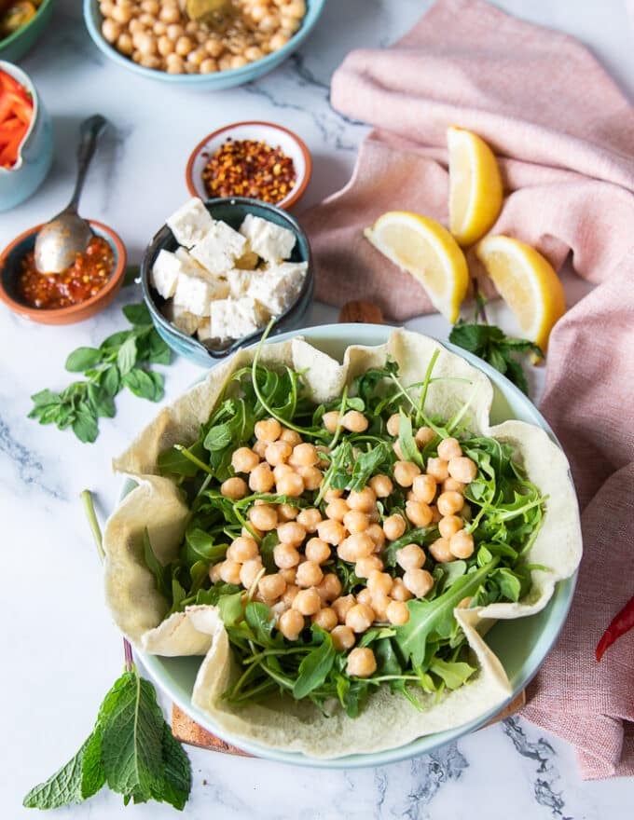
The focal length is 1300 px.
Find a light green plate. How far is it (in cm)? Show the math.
Position in the image: (501, 637)
Edges: (314, 764), (508, 384)
Span in pixels = sqrt((508 - 314)^2 + (764 - 384)^2) = 427 px
Real span: about 19.7 cm
Distance = focal length * real span / span in pixels = 1300 * 19.7 / 427 = 60.0 cm
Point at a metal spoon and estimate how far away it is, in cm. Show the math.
Position in the image: (68, 220)
Edges: (51, 272), (98, 114)
Span in pixels = sqrt((98 - 51)^2 + (272 - 114)^2) = 165 px
Real span: about 9.9 cm
Distance = focal length * real span / span in pixels = 1300 * 9.9 / 165 = 78.0 cm
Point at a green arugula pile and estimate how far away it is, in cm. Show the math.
Position in the image: (346, 468)
Edges: (161, 471), (528, 585)
Span in pixels = sqrt((528 - 161)^2 + (585 - 471)^2) = 384 px
Real span: about 18.4 cm
Distance = focal length * real span / span in pixels = 1300 * 18.4 / 384 = 62.3 cm
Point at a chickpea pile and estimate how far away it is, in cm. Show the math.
Position in the image: (342, 533)
Edges: (212, 567), (469, 512)
Span in pixels = sqrt((469 - 212)^2 + (567 - 512)^2) = 263 px
Real span: about 12.6 cm
Distance = focal length * real span / span in pixels = 1300 * 12.6 / 263 = 62.3 cm
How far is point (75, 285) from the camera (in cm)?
77.9
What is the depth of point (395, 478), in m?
0.639
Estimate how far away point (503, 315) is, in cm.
76.5
